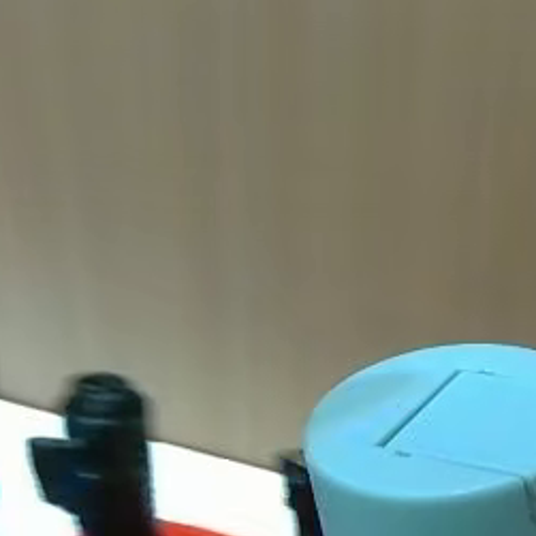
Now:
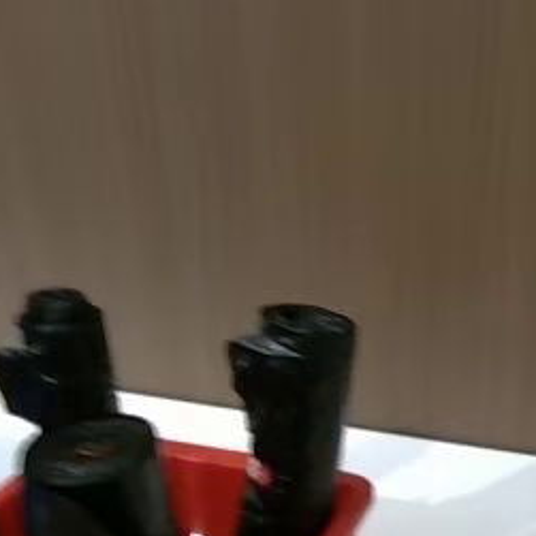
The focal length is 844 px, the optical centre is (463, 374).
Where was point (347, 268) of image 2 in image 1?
[404, 342]
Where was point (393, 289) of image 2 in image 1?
hidden
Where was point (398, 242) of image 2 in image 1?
[460, 322]
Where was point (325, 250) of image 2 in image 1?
[383, 323]
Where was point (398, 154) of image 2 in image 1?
[468, 233]
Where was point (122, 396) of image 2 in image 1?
[161, 447]
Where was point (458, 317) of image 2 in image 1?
hidden
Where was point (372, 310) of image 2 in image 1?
hidden
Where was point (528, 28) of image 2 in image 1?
out of view
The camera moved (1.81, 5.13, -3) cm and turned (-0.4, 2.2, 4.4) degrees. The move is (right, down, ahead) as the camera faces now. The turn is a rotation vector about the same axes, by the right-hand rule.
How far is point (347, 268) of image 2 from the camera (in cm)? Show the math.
Same point in image 1: (404, 342)
Lens distortion: small
With the camera's turn undone = (404, 342) rotated by (0.4, -2.2, -4.4) degrees = (369, 342)
Disparity in y = 342 - 268 = 74 px
Pixels from centre = 342 - 374 = -32 px
Depth = (focal length × move down - pixels from centre × move ahead) / disparity = (844 × 5.13 - (-32) × (-3)) / 74 = (4329.72 - 96) / 74 = 4233.72 / 74 = 57.2 cm
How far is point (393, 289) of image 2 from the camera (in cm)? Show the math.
Same point in image 1: hidden, so can't triangulate
Estimated depth ≈ 56.4 cm
